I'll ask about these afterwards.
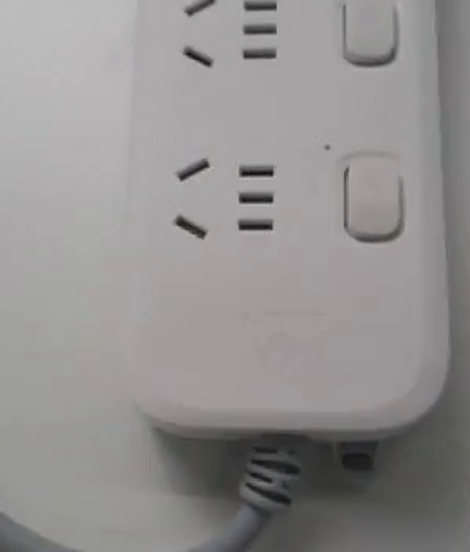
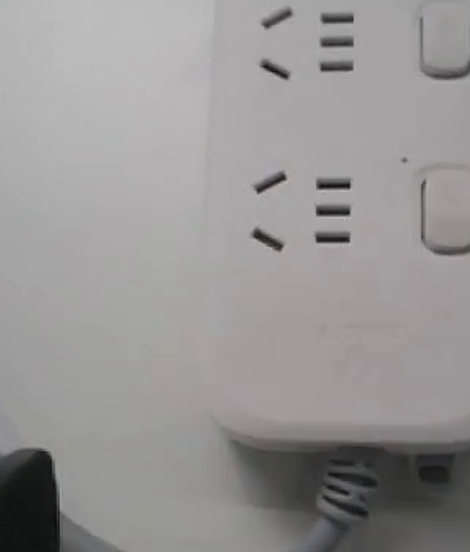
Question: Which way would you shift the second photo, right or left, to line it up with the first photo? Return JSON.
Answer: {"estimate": "left"}

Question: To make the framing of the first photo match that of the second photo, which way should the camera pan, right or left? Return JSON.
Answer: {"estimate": "left"}

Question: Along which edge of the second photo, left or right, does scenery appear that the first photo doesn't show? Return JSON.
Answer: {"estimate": "left"}

